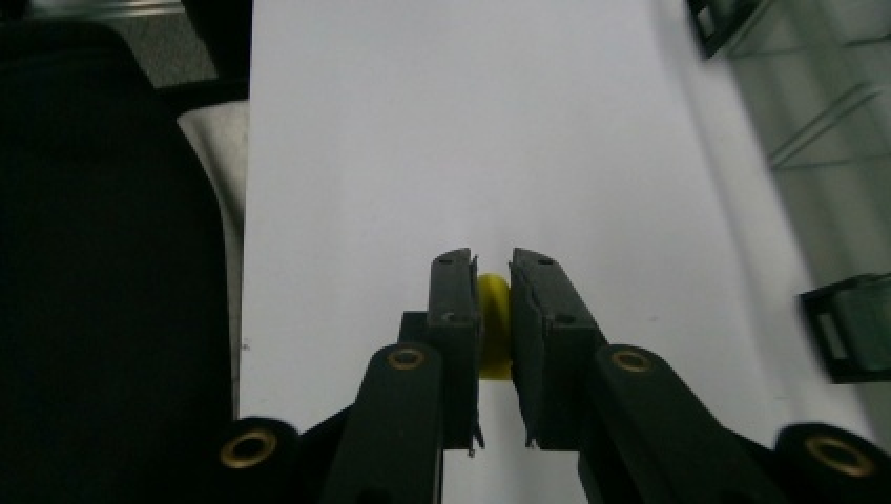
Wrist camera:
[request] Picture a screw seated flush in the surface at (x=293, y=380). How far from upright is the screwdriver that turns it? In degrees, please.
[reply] ~0 degrees
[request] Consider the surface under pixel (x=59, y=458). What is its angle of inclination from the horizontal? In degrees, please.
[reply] ~11 degrees
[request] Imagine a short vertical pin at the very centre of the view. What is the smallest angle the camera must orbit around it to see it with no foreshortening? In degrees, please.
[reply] ~72 degrees
